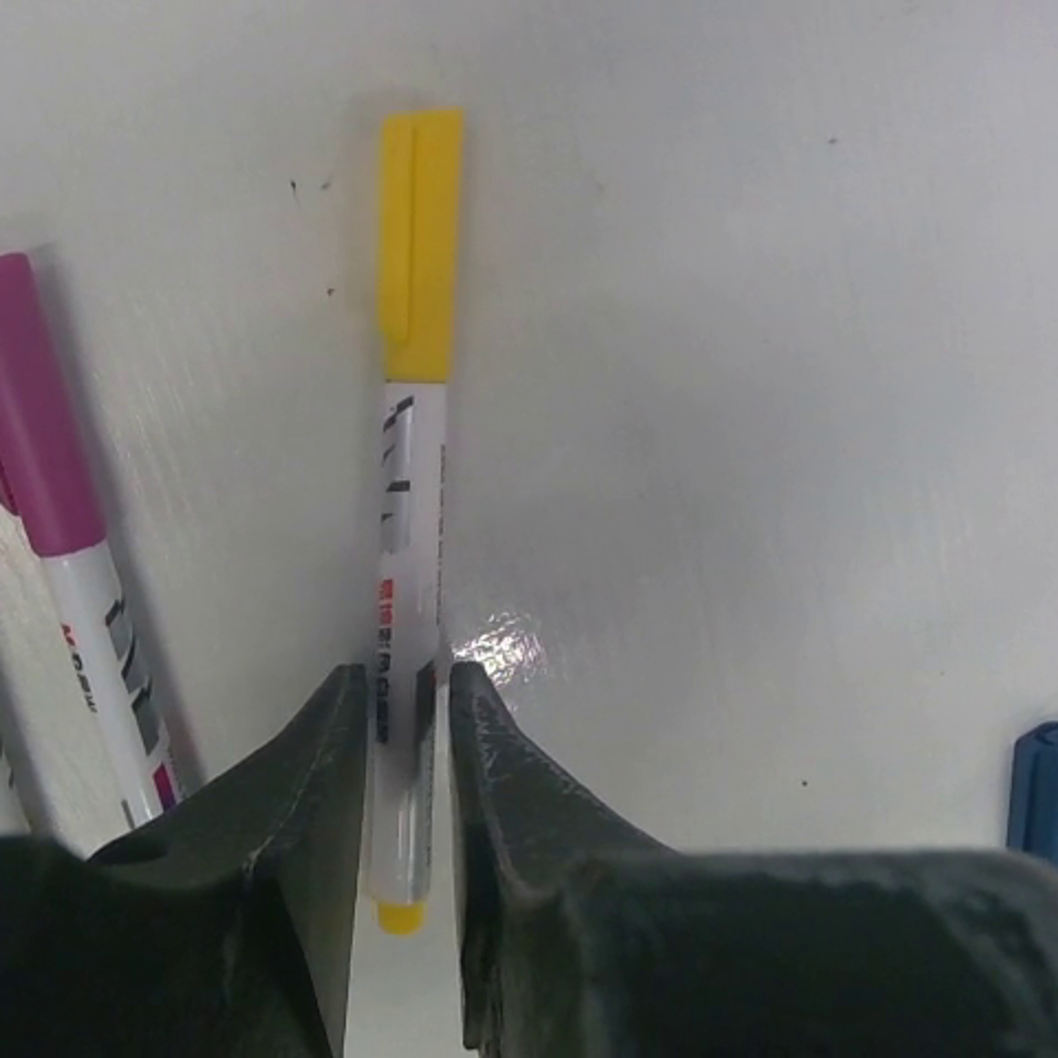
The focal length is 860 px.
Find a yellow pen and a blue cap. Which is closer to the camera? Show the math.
Yellow pen: pixel (424, 144), depth ≈ 12.4 cm
Blue cap: pixel (1054, 750), depth ≈ 19.3 cm
Comparison: 12.4 < 19.3
Closer to the camera: yellow pen
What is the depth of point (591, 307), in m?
0.147
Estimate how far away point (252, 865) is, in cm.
7.1
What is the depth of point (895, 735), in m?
0.188
